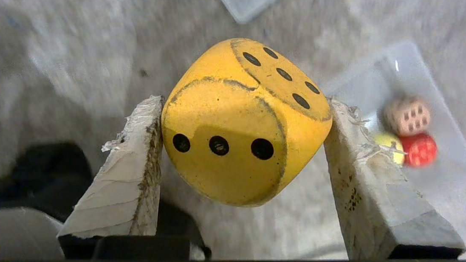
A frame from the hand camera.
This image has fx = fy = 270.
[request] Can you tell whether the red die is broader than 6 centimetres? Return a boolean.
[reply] false
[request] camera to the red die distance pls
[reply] It's 43.4 centimetres away.
